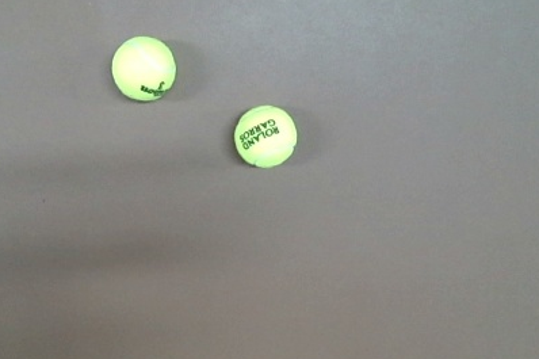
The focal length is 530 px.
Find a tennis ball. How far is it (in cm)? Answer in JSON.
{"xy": [142, 67], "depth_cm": 54.1}
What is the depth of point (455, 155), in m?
0.61
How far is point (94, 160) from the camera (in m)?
0.63
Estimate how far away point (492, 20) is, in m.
0.58
